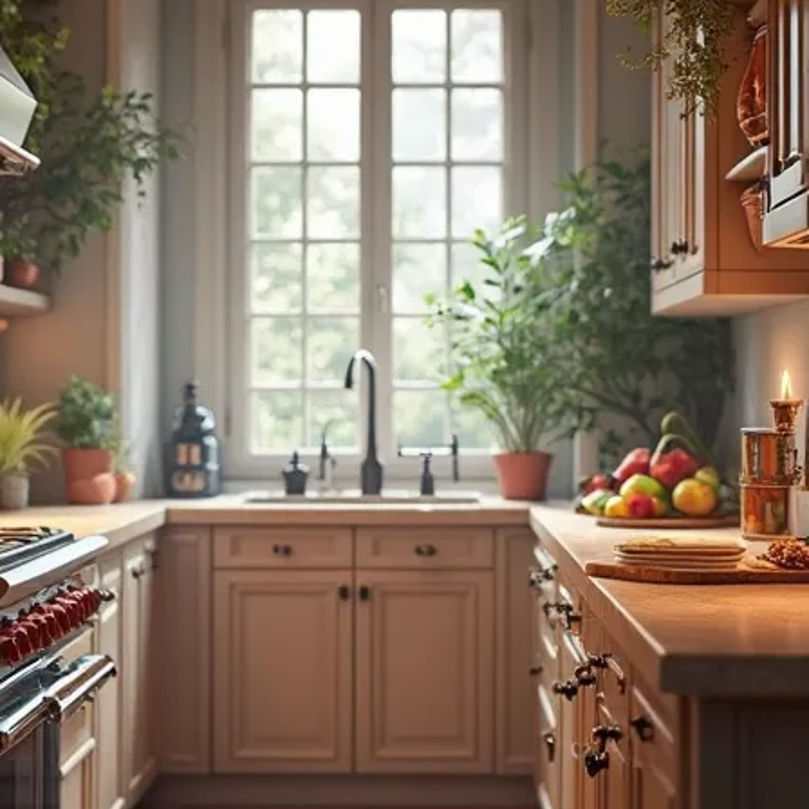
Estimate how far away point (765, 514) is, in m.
4.539
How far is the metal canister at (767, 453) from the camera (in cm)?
448.8
